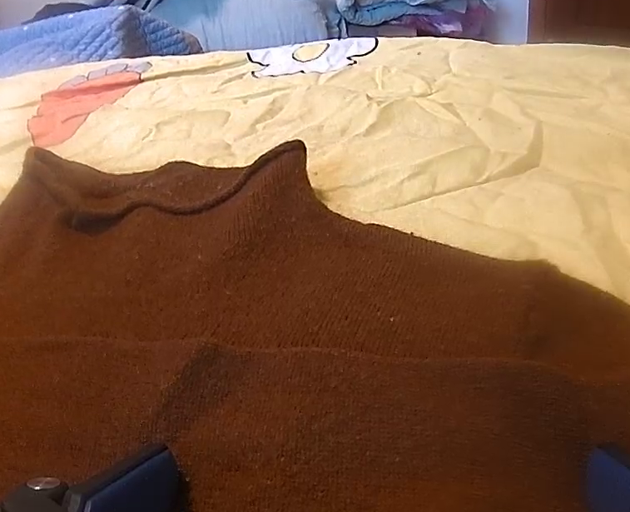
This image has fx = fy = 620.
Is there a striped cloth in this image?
no
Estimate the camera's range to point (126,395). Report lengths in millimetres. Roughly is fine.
174 millimetres
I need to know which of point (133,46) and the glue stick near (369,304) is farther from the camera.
no glue stick in this image
